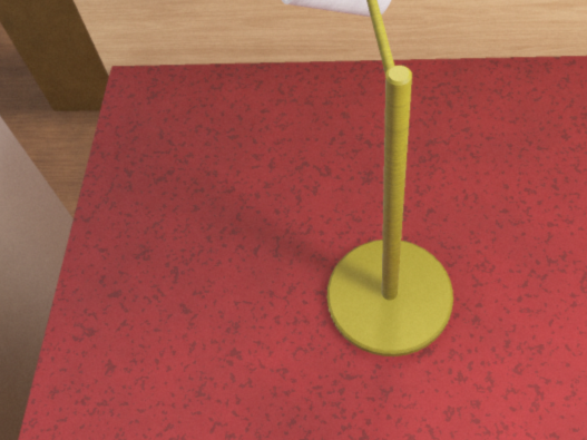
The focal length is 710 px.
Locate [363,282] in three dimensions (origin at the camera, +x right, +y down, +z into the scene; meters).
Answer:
(0.081, 0.072, 0.823)

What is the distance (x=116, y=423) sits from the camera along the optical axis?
0.783 m

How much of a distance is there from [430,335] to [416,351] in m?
0.023

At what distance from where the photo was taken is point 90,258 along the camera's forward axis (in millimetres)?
891

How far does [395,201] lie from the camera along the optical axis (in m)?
0.626

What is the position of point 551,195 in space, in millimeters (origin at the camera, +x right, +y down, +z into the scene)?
(317, -30, 872)

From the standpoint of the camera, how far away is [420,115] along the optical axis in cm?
95.4

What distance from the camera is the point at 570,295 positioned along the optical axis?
2.641 feet

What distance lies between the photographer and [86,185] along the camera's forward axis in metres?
0.948

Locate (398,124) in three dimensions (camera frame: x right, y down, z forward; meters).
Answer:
(0.078, -0.072, 0.532)

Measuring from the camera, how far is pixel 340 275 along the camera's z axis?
83.0cm

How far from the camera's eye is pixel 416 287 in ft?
2.668

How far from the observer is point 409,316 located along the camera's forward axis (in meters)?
0.796
